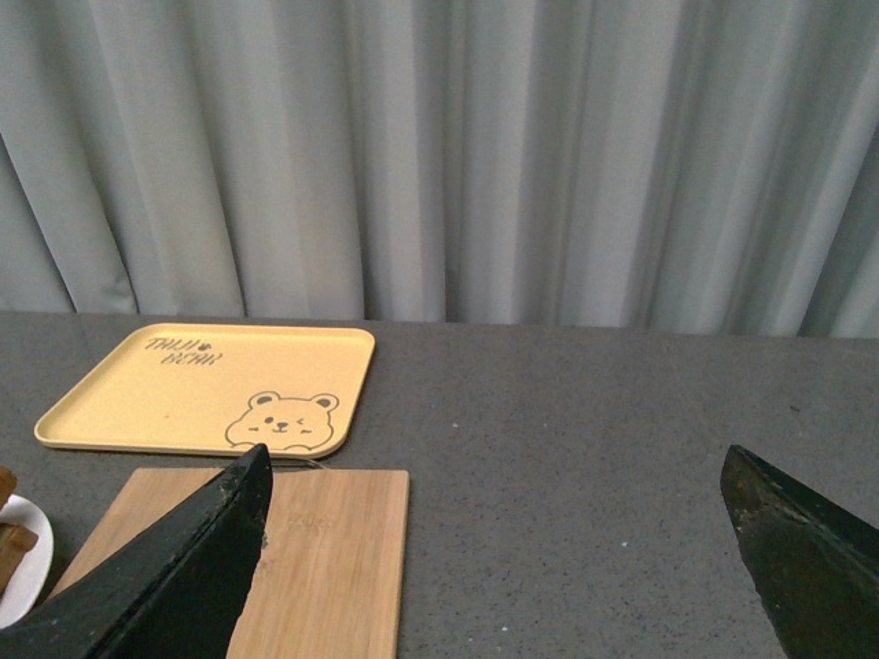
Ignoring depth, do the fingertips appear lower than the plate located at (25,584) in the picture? no
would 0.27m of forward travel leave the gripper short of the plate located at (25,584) no
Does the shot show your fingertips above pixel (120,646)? yes
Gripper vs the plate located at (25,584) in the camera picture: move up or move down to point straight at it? down
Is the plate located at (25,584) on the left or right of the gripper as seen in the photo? left
